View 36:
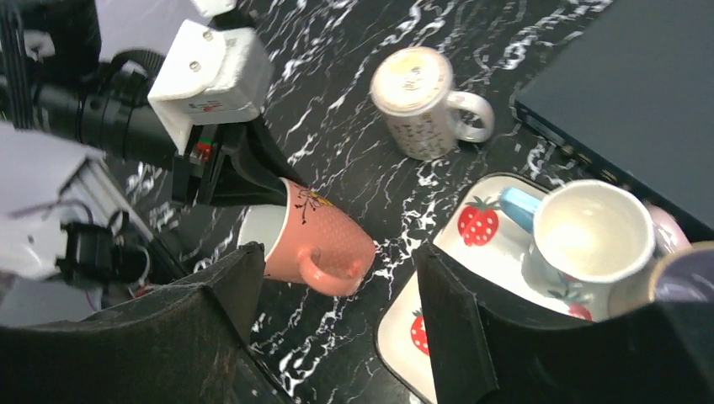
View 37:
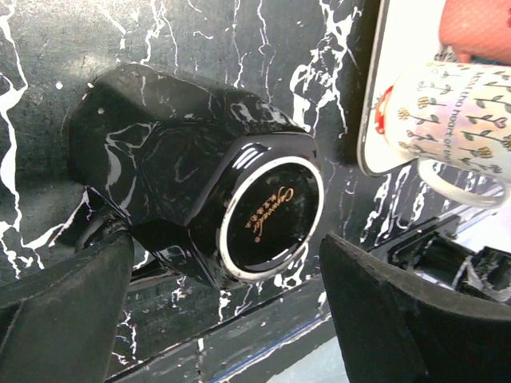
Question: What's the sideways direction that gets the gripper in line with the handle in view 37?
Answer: right

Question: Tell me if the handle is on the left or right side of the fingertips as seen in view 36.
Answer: right

